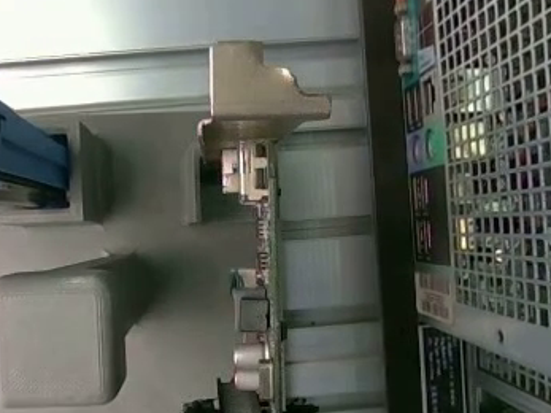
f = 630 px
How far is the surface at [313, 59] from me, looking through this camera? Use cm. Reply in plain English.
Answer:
The camera is separated from the surface at [313, 59] by 28.5 cm.
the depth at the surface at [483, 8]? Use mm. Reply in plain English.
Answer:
The depth of the surface at [483, 8] is 197 mm.
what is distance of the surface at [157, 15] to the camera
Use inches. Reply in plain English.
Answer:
The distance from the camera to the surface at [157, 15] is 11.0 in.
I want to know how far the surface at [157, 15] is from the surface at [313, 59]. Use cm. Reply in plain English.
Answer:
Measured in 3D, the distance from the surface at [157, 15] to the surface at [313, 59] is 7.2 cm.
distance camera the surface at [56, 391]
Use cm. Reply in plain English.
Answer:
The surface at [56, 391] appears at a camera distance of 12.8 cm.
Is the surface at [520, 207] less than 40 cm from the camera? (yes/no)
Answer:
yes
